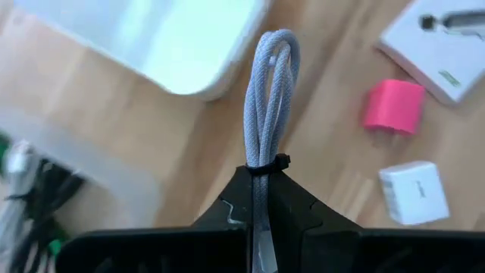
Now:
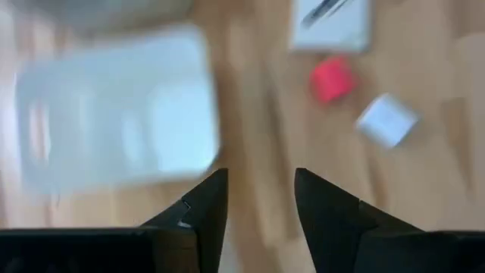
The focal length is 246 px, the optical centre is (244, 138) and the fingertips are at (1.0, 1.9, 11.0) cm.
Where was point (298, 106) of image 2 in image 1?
[335, 109]
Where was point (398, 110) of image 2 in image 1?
[435, 193]
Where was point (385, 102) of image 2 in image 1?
[426, 174]
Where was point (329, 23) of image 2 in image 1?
[447, 41]
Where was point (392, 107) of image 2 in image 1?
[431, 185]
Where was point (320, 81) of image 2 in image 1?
[378, 100]
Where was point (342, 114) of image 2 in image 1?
[374, 152]
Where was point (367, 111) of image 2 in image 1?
[402, 169]
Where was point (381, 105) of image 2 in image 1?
[419, 174]
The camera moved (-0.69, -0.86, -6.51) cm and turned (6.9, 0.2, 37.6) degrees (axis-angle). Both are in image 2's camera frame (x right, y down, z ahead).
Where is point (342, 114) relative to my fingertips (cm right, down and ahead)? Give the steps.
In image 1: (374, 152)
Lens distortion: small
With the camera's turn undone = (374, 152) rotated by (-6.9, -0.2, -37.6) degrees = (363, 98)
Shift in x = 363 - 342 = 21 px
Pixels from centre = 363 - 244 = 119 px
Depth = (focal length * move right - pixels from centre * move ahead) / shift = (246 * (-0.69) - 119 * (-6.51)) / 21 = (-169.74 - (-774.69)) / 21 = 604.95 / 21 = 28.8 cm
Right of the camera = (x - centre x) * depth / focal length = (342 - 244) * 28.8 / 246 = 11.5 cm
Down from the camera = (y - centre y) * depth / focal length = (114 - 138) * 28.8 / 246 = -2.8 cm
From the fingertips = (right, down, depth) - fingertips = (11.5, -2.8, 28.8) - (1.0, 1.9, 11.0) = (10.5, -4.7, 17.8) cm
Between the fingers? no
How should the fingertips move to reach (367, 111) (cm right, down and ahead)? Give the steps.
In image 1: (402, 169)
Lens distortion: small
With the camera's turn undone = (402, 169) rotated by (-6.9, -0.2, -37.6) degrees = (396, 94)
Shift in x = 396 - 367 = 29 px
Pixels from centre = 396 - 244 = 152 px
Depth = (focal length * move right - pixels from centre * move ahead) / shift = (246 * (-0.69) - 152 * (-6.51)) / 29 = (-169.74 - (-989.52)) / 29 = 819.78 / 29 = 28.3 cm
Right of the camera ~ 14.3 cm
Down from the camera ~ -3.1 cm
From the fingertips = (right, down, depth) - fingertips = (14.3, -3.1, 28.3) - (1.0, 1.9, 11.0) = (13.3, -5.0, 17.3) cm
Between the fingers? no
